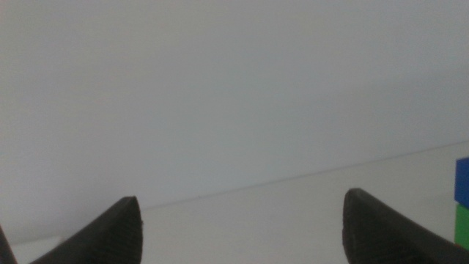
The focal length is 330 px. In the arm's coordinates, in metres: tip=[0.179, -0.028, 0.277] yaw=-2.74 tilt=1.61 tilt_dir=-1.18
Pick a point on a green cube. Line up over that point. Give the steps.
Green cube: at (462, 231)
Spot straight below the gripper: below the picture
Offset right in the picture ≈ 0.210 m
Offset up in the picture ≈ 0.199 m
Picture right, in the arm's axes = (cos(yaw), sin(yaw)) = (cos(-2.74), sin(-2.74)) = (-0.920, -0.391)
Picture up, in the arm's axes = (-sin(yaw), cos(yaw)) = (0.391, -0.920)
Move = offset right * picture right + offset up * picture up = 0.210 * (-0.920, -0.391) + 0.199 * (0.391, -0.920) = (-0.115, -0.265) m
Target = tip + move = (0.179, -0.028) + (-0.115, -0.265) = (0.064, -0.293) m
Length of the move = sqrt((-0.115)^2 + (-0.265)^2) = 0.289 m
Lined up already (within 0.02 m)? 0.289 >= 0.02, so no
